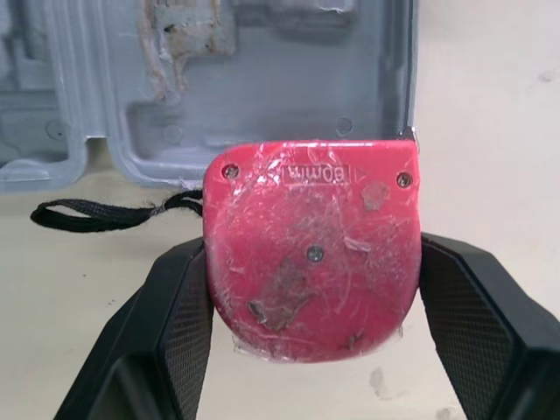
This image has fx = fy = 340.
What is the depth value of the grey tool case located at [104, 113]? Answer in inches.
about 5.0 inches
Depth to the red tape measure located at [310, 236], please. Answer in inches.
about 3.4 inches
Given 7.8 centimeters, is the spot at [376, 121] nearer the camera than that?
nope
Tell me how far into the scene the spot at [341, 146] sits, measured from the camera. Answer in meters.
about 0.091 meters
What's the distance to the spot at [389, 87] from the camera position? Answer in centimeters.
about 14.4 centimeters
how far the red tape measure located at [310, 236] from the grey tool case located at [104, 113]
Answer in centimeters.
about 9.4 centimeters
